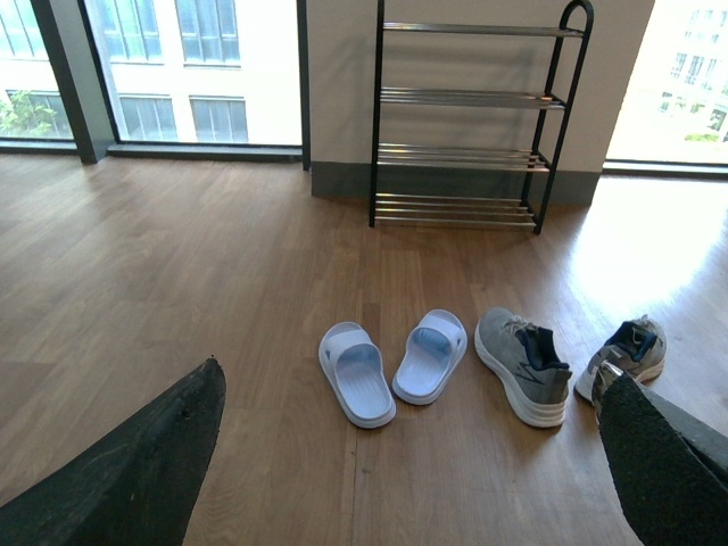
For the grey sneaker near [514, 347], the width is 9.9 cm.
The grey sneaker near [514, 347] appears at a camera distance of 77.4 cm.
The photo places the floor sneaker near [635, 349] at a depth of 77.5 cm.
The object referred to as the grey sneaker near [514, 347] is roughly 22.8 cm long.
